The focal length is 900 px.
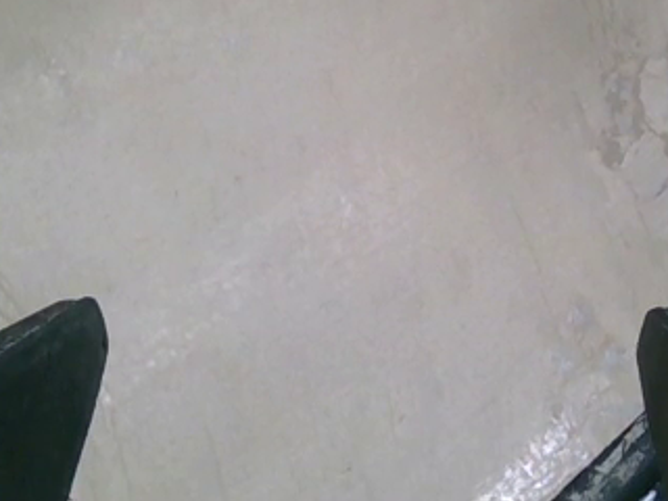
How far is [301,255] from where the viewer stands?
37.9 cm

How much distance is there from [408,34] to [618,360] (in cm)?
18.2

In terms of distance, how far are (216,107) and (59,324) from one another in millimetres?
259

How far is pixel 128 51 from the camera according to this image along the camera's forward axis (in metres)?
0.377

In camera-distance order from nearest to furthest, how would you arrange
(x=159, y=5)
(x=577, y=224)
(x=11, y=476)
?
(x=11, y=476)
(x=159, y=5)
(x=577, y=224)

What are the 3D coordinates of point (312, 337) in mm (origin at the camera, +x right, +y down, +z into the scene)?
(-8, 34, 372)

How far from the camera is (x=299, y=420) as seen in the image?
0.363 meters

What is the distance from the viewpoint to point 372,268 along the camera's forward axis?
1.270ft

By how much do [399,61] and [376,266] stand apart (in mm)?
99

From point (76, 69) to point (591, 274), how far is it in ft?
0.808

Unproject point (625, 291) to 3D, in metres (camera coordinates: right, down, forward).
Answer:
(0.140, 0.019, 0.423)

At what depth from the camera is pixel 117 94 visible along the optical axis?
37.2 centimetres

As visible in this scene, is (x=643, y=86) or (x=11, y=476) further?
(x=643, y=86)

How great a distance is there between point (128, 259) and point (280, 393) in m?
0.079

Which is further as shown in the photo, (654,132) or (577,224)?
(654,132)

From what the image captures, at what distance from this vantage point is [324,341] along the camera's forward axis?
1.225 ft

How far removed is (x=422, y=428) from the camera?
37.7 cm

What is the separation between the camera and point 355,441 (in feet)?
1.206

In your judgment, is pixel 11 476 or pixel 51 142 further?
pixel 51 142

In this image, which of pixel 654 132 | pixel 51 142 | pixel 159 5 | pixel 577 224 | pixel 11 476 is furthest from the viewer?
pixel 654 132

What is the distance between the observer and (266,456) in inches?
14.00

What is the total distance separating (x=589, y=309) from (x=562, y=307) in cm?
1.5

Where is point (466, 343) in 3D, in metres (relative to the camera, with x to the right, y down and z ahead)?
(0.058, 0.040, 0.392)
